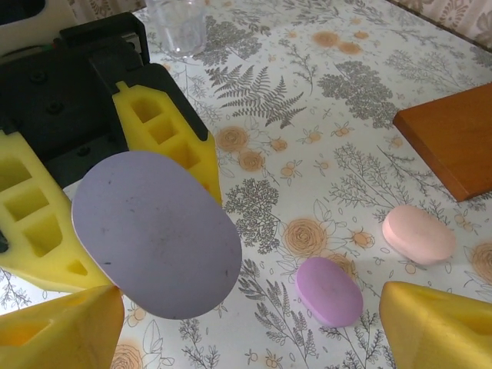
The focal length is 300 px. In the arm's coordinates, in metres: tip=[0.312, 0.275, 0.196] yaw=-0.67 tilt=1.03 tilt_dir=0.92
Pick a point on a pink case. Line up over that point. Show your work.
Pink case: pixel (416, 234)
Going straight down, the gripper lands at: (258, 351)
Offset right in the picture ~ 0.141 m
Offset up in the picture ~ 0.084 m
Picture right, in the arm's axes = (cos(yaw), sin(yaw)) = (cos(-0.67), sin(-0.67)) = (0.784, -0.621)
Picture up, in the arm's axes = (-sin(yaw), cos(yaw)) = (0.621, 0.784)
Move = offset right * picture right + offset up * picture up = 0.141 * (0.784, -0.621) + 0.084 * (0.621, 0.784) = (0.163, -0.022) m
Target = tip + move = (0.312, 0.275) + (0.163, -0.022) = (0.475, 0.253) m
Distance to move = sqrt(0.163**2 + (-0.022)**2) = 0.164 m
Lined up already (within 0.02 m)? 0.164 >= 0.02, so no
